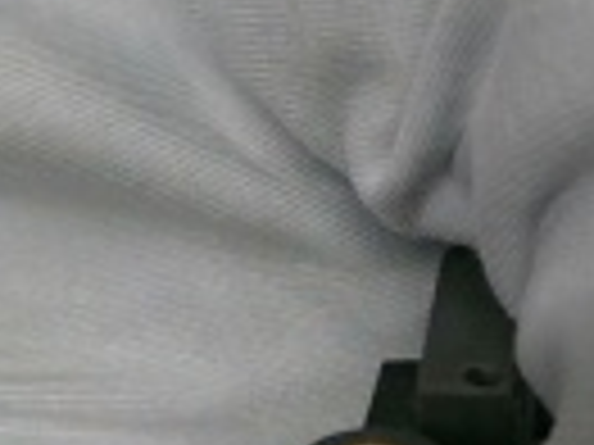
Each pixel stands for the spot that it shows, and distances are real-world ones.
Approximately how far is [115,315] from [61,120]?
2.4 cm

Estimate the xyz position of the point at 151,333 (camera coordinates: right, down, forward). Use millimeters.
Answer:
(-16, 13, 121)

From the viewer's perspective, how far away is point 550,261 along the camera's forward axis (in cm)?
7.7

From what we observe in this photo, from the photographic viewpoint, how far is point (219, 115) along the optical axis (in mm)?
110

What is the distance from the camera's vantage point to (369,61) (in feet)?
0.316

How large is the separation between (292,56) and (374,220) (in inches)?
0.80

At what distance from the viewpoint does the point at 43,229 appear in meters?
0.125

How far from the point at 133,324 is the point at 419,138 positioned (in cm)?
4.6

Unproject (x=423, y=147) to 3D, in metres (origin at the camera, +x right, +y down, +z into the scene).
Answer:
(0.012, -0.007, 0.093)

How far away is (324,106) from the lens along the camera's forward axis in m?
0.102

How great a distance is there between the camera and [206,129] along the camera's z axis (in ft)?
0.364

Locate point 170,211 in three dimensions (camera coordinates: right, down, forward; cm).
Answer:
(-1.3, -0.1, 11.6)

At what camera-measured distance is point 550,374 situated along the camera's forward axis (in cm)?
7.3

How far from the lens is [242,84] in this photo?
10.7cm

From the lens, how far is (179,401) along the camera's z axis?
0.120m
